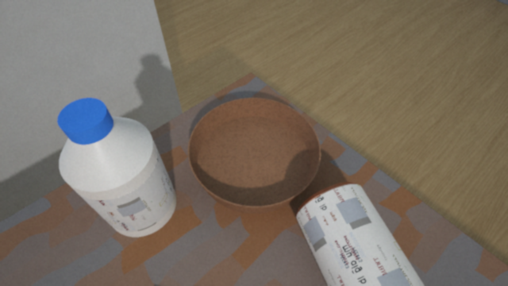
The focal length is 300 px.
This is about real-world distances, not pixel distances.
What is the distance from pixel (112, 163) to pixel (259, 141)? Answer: approximately 18 centimetres
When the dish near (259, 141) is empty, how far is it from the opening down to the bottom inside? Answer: approximately 3 centimetres
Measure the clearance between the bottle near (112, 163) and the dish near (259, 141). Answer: approximately 2 centimetres
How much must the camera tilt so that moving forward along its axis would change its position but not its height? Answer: approximately 54 degrees
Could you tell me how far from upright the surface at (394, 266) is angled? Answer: approximately 76 degrees
